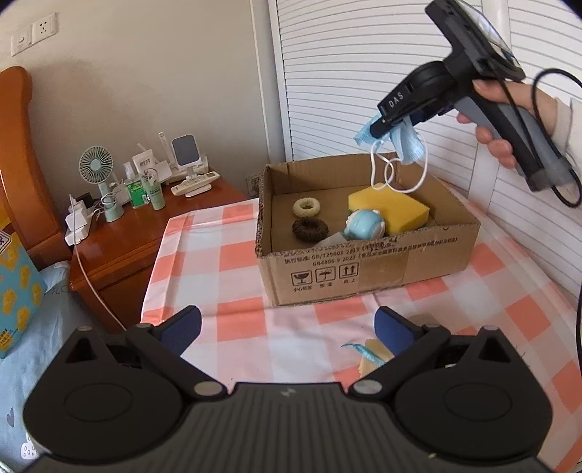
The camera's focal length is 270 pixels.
What depth does the camera see the spot at [461, 155] at (millimetres)?
That's 460 millimetres.
What depth would a depth sensor at the camera report for the spot at [391, 433] (millimetres)?
I'd say 43 millimetres.
Straight-line distance, the spot at [391, 433] to the spot at [461, 155] (millimetres)?
It comes to 583 millimetres.
What is the depth value of the spot at [205, 228] (millimetres)?
I'd say 444 millimetres.
